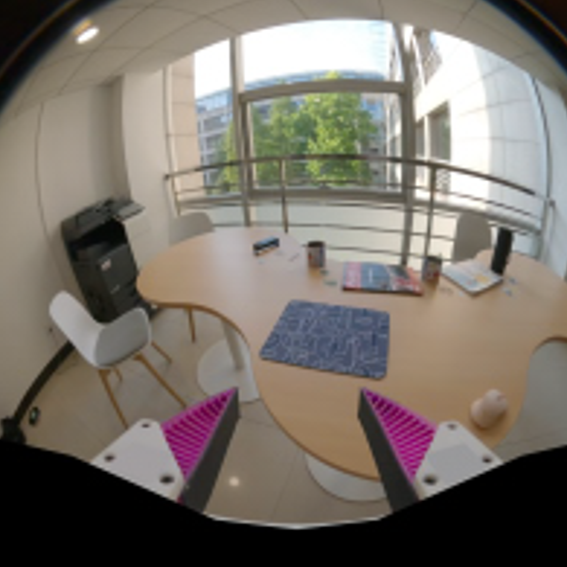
More than 0.86 m between the camera and the railing seen at (321, 178)?
Answer:
Yep
Identify whichever of the cup seen at (315, 257) and the black cabinet seen at (103, 260) lies farther from the camera.
Answer:
The black cabinet
I'm trying to figure out if the round wooden table seen at (248, 286) or the dark blue-grey mouse mat seen at (327, 338) is closer to the camera. Which?
Answer:
The dark blue-grey mouse mat
